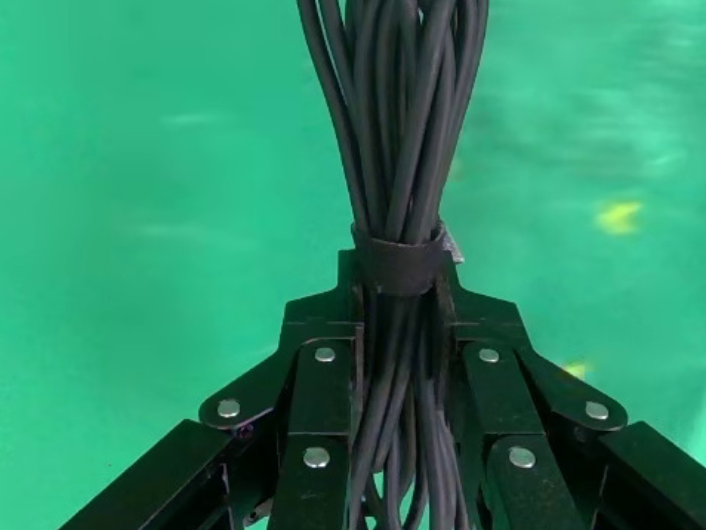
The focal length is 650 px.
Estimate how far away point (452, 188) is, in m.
0.224
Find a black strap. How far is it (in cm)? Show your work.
Location: (400, 267)
Endpoints: (359, 262), (445, 260)
Size in the image = √((445 − 359)² + (262 − 260)²) = 86 px
Real size ≈ 1.9 cm
Depth = focal length × real size / size in the image = 650 × 1.9 / 86 = 14.4 cm
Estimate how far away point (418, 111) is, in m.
0.131
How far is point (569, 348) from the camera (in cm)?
23.2
